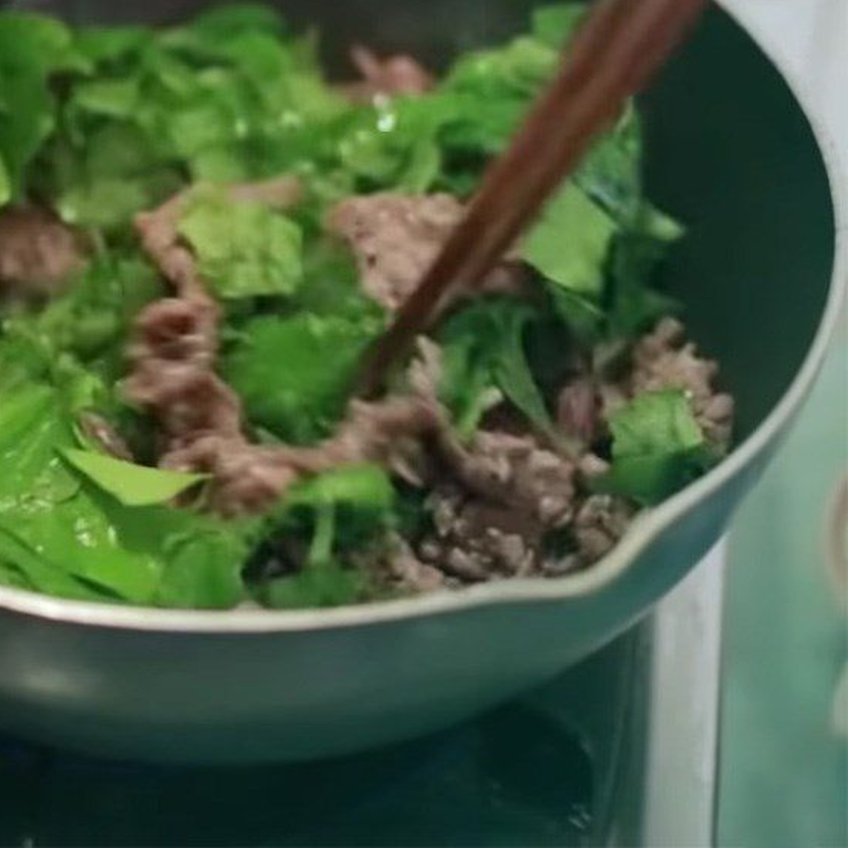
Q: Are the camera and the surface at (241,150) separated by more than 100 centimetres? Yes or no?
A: No.
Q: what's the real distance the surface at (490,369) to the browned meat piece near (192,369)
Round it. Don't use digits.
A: Six centimetres.
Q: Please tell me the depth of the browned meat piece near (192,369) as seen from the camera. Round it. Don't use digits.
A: Sixty centimetres.
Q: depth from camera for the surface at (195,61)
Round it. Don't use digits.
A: Seventy centimetres.
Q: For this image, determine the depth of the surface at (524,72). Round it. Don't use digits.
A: Sixty-six centimetres.
